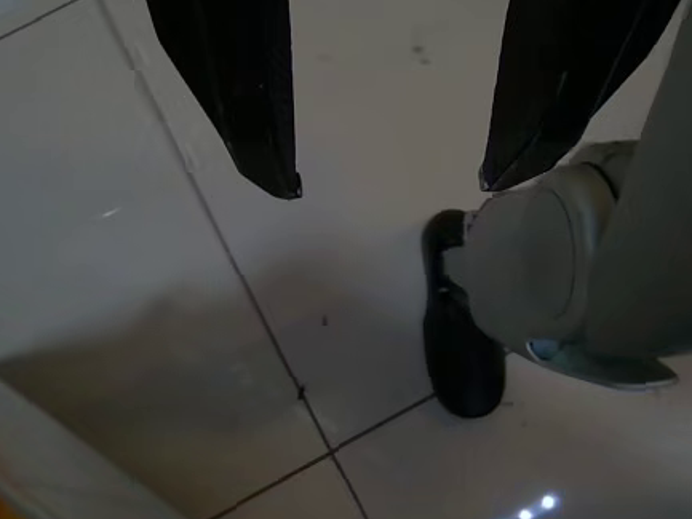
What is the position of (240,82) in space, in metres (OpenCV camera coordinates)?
(-0.013, -0.022, 0.080)

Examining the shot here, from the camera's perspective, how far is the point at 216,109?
0.278 feet

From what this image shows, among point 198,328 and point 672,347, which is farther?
point 198,328

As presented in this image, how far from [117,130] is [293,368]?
0.988 feet

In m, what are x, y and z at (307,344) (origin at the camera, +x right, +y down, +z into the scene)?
(-0.039, 0.082, 0.618)

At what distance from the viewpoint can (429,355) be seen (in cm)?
60.6

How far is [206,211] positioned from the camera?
0.640 metres

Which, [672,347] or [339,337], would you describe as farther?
[339,337]

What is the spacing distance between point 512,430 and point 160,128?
1.492 ft

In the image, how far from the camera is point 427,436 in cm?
59.8

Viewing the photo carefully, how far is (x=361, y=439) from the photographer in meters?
0.599

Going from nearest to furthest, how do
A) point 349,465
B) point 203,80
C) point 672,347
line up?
point 203,80
point 672,347
point 349,465

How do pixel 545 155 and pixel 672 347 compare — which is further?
pixel 672 347

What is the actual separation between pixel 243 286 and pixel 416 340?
0.576 ft

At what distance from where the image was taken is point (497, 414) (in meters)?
0.600

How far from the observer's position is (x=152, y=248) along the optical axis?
63.3cm

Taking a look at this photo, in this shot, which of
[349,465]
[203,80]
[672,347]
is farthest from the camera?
[349,465]

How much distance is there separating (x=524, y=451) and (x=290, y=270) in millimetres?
278

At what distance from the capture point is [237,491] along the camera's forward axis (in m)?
0.593

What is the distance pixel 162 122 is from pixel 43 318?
0.748 feet

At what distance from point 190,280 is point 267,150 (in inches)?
21.90

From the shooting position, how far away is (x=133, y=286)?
0.627m

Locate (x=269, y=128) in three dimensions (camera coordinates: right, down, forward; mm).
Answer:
(-11, -18, 88)
